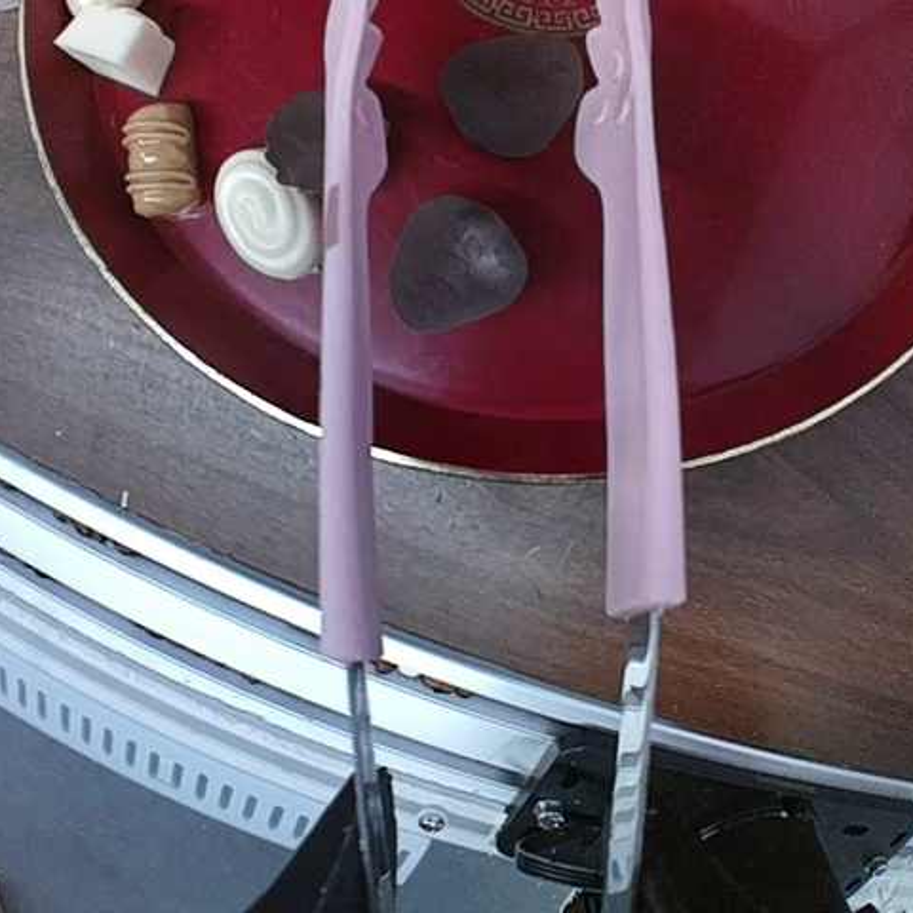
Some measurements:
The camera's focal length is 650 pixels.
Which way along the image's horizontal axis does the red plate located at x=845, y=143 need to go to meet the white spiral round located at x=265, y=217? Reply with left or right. left
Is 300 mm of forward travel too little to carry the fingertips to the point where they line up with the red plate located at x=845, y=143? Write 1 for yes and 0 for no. 0
